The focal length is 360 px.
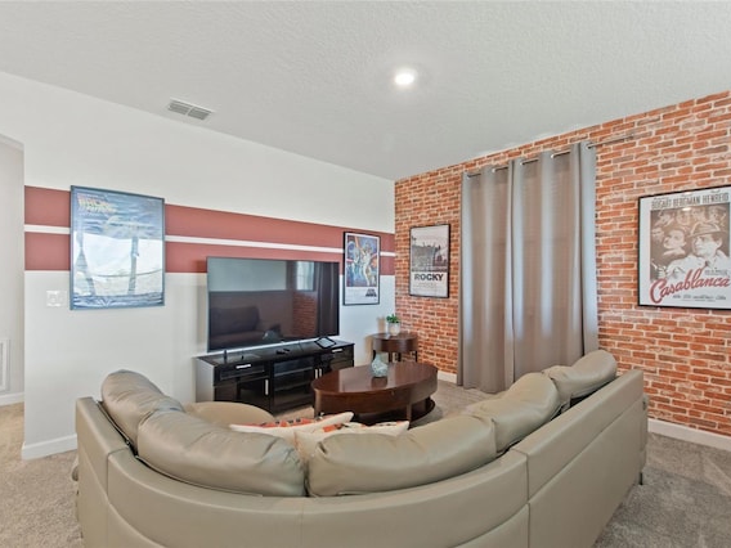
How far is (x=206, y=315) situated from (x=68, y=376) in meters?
1.12

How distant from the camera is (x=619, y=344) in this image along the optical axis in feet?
11.0

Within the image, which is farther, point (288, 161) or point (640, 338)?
point (288, 161)

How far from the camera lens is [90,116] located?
2.83 metres

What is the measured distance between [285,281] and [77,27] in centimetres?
243

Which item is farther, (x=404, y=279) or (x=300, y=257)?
(x=404, y=279)

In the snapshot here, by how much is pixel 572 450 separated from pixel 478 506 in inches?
26.3

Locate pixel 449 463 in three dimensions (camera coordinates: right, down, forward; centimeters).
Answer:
(27, 60, 114)

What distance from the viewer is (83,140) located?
9.19 ft

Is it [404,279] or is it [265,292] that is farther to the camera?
[404,279]

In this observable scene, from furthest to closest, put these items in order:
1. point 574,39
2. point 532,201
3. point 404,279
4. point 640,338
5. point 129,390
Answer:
1. point 404,279
2. point 532,201
3. point 640,338
4. point 574,39
5. point 129,390

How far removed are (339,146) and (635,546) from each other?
3.85m

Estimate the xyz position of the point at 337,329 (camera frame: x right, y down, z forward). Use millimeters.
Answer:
(-335, 666, 4242)

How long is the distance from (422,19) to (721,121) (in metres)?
2.62

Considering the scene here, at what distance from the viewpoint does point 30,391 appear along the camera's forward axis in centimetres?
260

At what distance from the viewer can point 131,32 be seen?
6.83ft

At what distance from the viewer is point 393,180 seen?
5.36 m

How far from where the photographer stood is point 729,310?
2834 millimetres

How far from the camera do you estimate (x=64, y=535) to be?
72.6 inches

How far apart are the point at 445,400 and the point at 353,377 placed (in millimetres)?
1349

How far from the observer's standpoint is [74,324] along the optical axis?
2750 millimetres

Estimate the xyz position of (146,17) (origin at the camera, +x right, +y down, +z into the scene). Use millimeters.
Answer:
(-1230, -1438, 1957)

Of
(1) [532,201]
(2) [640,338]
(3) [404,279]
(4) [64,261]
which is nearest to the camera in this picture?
(4) [64,261]
